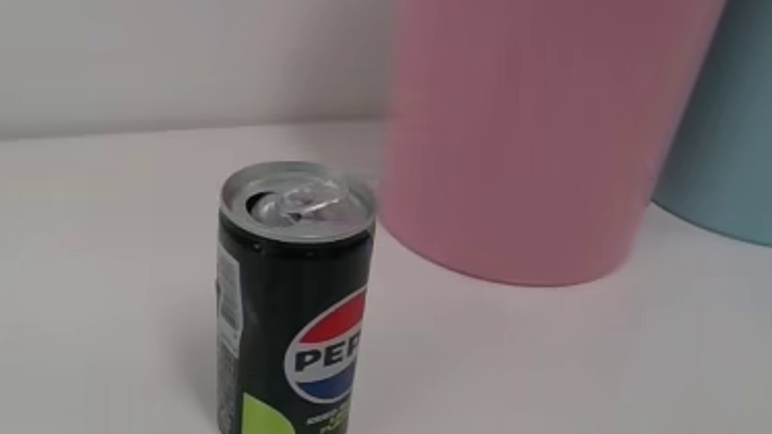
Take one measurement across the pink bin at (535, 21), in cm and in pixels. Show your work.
Actual size ≈ 13.9 cm
Opposite edges: (405, 8), (709, 39)
Size in pixels = √((709 - 405)² + (39 - 8)²) = 306 px
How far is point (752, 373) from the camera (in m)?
0.38
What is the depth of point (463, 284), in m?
0.42
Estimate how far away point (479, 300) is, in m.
0.41
